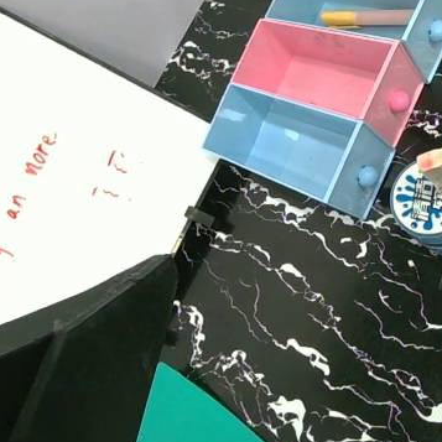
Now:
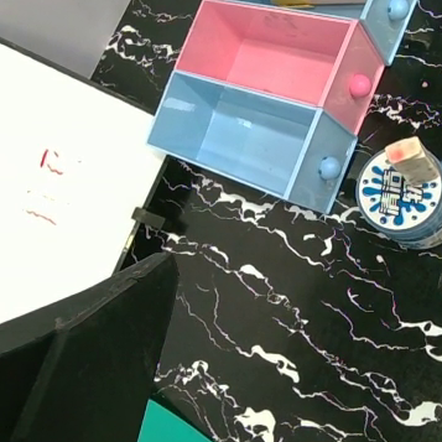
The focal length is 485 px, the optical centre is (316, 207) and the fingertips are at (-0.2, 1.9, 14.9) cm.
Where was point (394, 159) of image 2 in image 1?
[424, 167]
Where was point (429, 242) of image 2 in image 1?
out of view
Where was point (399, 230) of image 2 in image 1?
[428, 235]
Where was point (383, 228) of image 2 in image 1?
[414, 233]
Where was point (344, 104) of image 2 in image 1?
[384, 118]
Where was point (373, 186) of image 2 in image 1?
[406, 193]
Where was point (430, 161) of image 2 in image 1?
out of view
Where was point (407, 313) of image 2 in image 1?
[435, 316]
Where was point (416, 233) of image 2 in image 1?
out of view
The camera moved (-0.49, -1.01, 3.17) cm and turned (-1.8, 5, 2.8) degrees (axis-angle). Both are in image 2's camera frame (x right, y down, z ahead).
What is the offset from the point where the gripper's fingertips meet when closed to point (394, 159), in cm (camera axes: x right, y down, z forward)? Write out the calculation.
Match in image 1: (424, 167)
Lens distortion: small
With the camera's turn undone = (424, 167) rotated by (1.8, -5, -2.8) degrees = (378, 148)
Parallax in x = 378 - 394 = -16 px
Pixels from centre = 378 - 316 = 62 px
Depth = (focal length · move right - pixels from centre · move ahead) / parallax = (485 · (-0.49) - 62 · 3.17) / (-16) = (-237.65 - 196.54) / (-16) = -434.19 / (-16) = 27.1 cm
Right of the camera = (x - centre x) · depth / focal length = (394 - 316) · 27.1 / 485 = 4.4 cm
Down from the camera = (y - centre y) · depth / focal length = (159 - 207) · 27.1 / 485 = -2.7 cm
From the fingertips = (right, down, depth) - fingertips = (4.4, -2.7, 27.1) - (-0.2, 1.9, 14.9) = (4.6, -4.6, 12.2) cm
Between the fingers? no
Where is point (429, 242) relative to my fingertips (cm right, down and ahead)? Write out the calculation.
Match in image 1: out of view, so can't triangulate
Estimated depth ≈ 35.8 cm
Right of the camera = (x - centre x) · depth / focal length = (429 - 316) · 35.8 / 485 = 8.3 cm
Down from the camera = (y - centre y) · depth / focal length = (242 - 207) · 35.8 / 485 = 2.6 cm
From the fingertips = (right, down, depth) - fingertips = (8.3, 2.6, 35.8) - (-0.2, 1.9, 14.9) = (8.5, 0.7, 20.9) cm
Between the fingers? no
